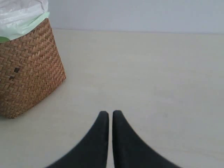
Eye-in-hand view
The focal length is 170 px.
1. Report the depth value at the point at column 152, row 153.
About 69 mm
2. Need the closer of the basket at pixel column 28, row 73 and the point at column 167, row 85 to the camera.
The basket at pixel column 28, row 73
3. Depth of the point at column 20, row 28 from the viewer?
About 284 mm
4. Who's closer to the camera, the point at column 75, row 59 or the point at column 50, row 162?
The point at column 50, row 162
5. what depth is the point at column 19, row 120 at
About 352 mm
6. Need depth of the point at column 28, row 36 from the camera.
About 306 mm
